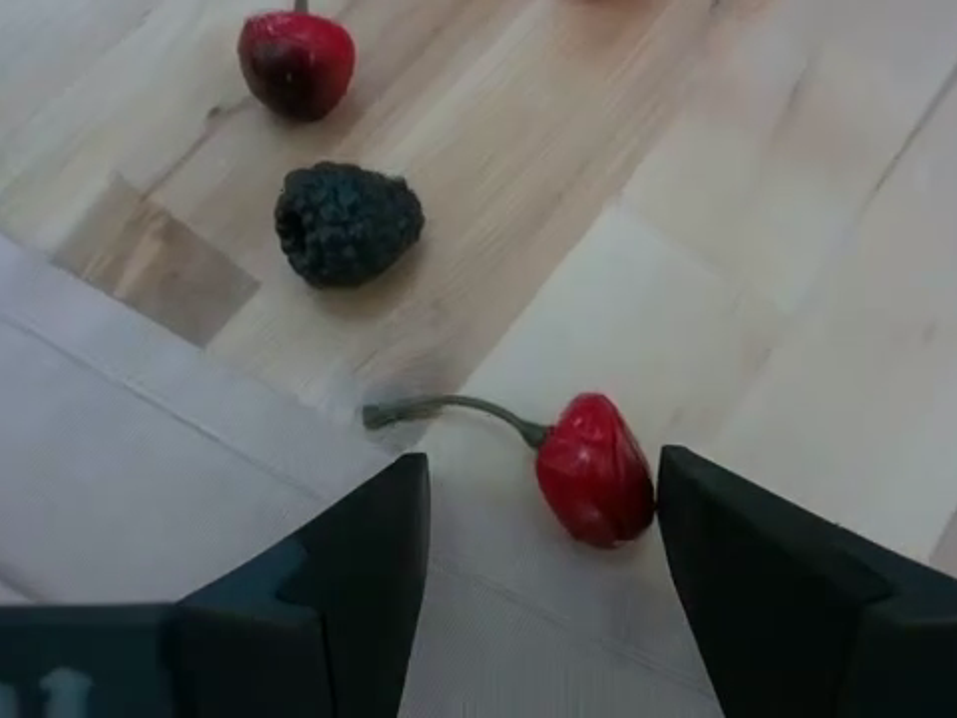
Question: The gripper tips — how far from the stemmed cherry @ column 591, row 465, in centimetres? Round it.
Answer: 1 cm.

